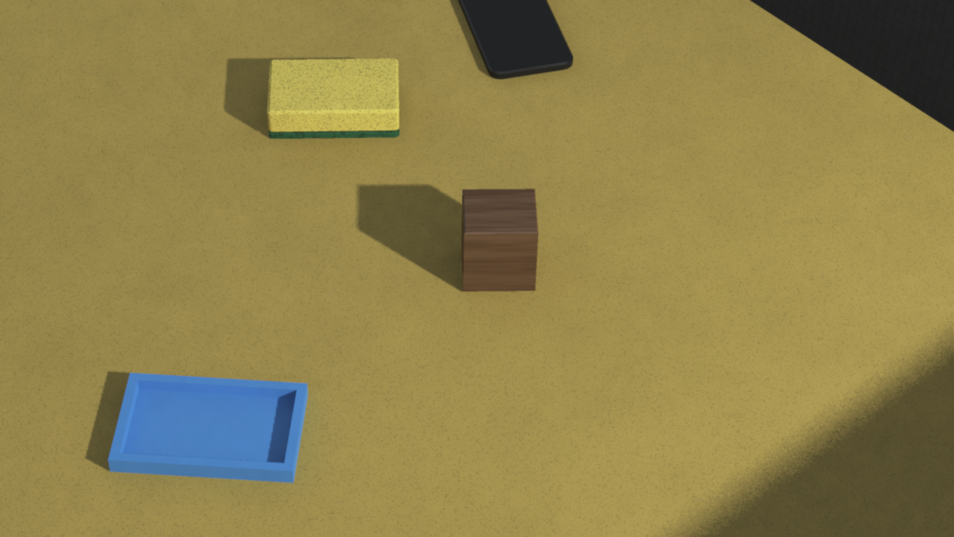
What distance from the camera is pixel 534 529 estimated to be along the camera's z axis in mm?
1264

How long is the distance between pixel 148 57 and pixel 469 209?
347 mm

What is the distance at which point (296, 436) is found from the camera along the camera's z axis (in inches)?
51.15

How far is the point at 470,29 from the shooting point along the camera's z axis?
5.305 ft

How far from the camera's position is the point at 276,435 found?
4.302 feet

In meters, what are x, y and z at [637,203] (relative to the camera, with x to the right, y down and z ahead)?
(0.118, -0.047, 1.479)

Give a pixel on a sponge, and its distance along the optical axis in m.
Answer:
(333, 98), 1.515 m

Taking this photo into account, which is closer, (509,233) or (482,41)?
(509,233)

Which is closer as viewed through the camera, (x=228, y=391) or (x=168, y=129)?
(x=228, y=391)

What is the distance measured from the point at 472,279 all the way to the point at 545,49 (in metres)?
0.268

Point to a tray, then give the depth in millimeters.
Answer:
(209, 427), 1315 millimeters

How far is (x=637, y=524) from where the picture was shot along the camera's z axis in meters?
1.268

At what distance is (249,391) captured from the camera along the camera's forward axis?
133.2cm

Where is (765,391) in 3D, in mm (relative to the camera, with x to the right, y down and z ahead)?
(193, 82, 1350)

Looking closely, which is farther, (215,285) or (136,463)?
(215,285)

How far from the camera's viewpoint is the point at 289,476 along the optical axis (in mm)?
1283

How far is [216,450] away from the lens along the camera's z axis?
130.1 cm

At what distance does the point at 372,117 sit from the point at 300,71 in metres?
0.072

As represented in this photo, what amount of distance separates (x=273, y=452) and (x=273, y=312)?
0.129 m
